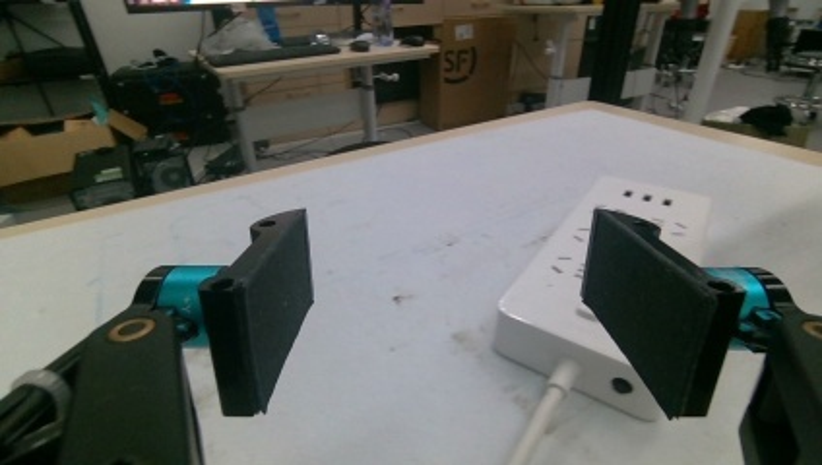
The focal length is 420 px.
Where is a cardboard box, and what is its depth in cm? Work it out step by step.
Pixel: (464, 86)
Edge pixels: (421, 73), (508, 73)
Size in pixels = 508 - 421 = 87 px
Physical size: about 55.9 cm
Distance = focal length * physical size / size in pixels = 420 * 55.9 / 87 = 269.9 cm
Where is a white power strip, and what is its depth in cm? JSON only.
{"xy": [549, 328], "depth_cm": 20.7}
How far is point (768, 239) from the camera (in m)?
0.326
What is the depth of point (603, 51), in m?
1.333
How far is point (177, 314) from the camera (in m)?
0.076
